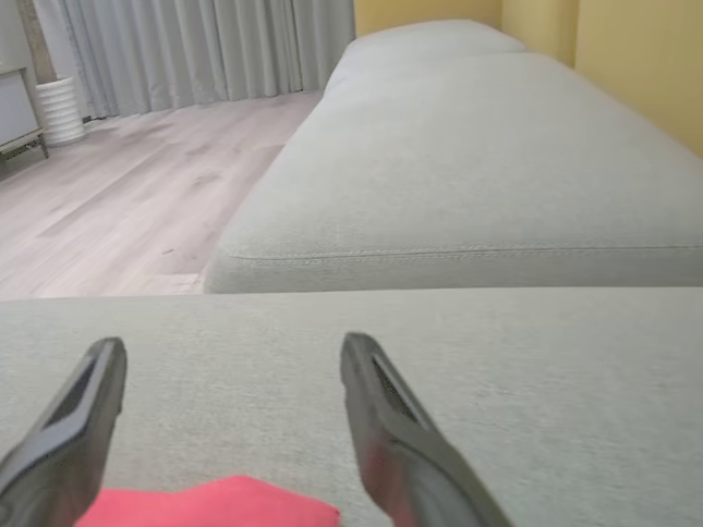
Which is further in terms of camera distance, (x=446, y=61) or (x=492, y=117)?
(x=446, y=61)

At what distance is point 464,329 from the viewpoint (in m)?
0.341

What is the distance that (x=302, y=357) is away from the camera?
315 millimetres

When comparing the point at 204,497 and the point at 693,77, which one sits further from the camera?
the point at 693,77

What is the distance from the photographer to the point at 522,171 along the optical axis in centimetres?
63.0

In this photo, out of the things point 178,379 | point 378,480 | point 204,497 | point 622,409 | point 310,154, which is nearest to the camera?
point 378,480

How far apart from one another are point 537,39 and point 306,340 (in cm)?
159.7

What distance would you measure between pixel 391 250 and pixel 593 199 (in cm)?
19.1

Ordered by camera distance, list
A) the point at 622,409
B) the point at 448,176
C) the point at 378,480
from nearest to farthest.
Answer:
the point at 378,480 → the point at 622,409 → the point at 448,176

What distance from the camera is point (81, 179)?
2.293m

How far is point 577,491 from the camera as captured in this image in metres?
0.224

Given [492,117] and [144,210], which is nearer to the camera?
[492,117]

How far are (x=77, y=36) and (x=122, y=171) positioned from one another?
1.955m

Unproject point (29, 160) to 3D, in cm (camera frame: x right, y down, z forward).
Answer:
(-181.5, -60.9, 280.6)

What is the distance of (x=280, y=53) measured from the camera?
3561 millimetres

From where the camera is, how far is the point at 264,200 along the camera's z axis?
66.7cm

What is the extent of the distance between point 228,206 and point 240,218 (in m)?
1.117

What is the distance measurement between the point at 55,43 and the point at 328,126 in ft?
11.070

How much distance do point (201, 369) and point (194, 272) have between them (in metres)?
1.040

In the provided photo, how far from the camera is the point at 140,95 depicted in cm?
373.3

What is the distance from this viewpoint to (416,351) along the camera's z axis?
319 mm

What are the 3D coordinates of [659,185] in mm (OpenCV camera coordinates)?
(288, -72, 593)

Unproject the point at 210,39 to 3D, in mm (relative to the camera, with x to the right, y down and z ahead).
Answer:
(-922, -1478, 3543)
